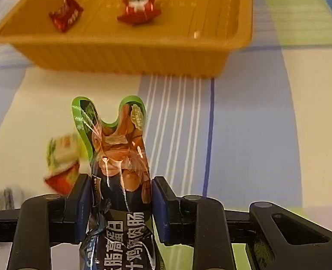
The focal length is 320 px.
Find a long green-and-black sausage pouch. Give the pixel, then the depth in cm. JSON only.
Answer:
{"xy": [119, 183], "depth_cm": 13.3}

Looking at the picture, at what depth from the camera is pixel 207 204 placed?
9.5 centimetres

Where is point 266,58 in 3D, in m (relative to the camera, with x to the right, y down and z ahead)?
(0.106, -0.077, 0.319)

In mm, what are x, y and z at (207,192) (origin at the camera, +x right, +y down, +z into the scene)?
(33, 44, 245)

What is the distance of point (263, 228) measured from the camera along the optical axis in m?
0.08

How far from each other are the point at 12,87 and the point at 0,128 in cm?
6.2

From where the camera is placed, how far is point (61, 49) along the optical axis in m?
0.31

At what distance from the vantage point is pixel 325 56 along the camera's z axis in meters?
0.31

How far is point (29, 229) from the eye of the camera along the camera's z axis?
2.91 inches

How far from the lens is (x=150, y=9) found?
13.86 inches

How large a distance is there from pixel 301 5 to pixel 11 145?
37.9 centimetres

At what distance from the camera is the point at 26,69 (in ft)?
1.21

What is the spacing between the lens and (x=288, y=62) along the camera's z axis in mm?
310

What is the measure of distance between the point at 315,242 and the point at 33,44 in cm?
31.2

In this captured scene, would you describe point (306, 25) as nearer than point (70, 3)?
Yes

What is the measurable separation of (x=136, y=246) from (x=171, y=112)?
0.19m

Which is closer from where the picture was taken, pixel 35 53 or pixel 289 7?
pixel 35 53

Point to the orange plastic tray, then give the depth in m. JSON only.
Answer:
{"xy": [239, 24], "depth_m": 0.250}

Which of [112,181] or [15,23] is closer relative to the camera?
[112,181]
